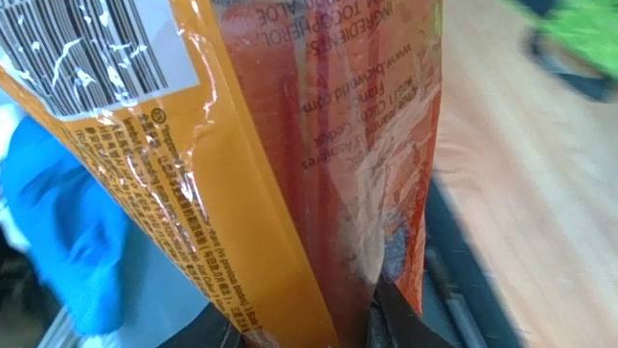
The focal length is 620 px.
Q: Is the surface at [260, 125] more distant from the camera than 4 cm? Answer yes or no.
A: Yes.
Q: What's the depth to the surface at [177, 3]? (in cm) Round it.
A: 7 cm.
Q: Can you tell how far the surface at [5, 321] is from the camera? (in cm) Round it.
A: 342 cm.
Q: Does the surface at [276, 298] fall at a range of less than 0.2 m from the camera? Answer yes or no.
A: Yes.
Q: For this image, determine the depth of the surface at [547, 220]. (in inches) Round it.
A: 12 in.
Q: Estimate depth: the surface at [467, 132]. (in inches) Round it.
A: 14 in.
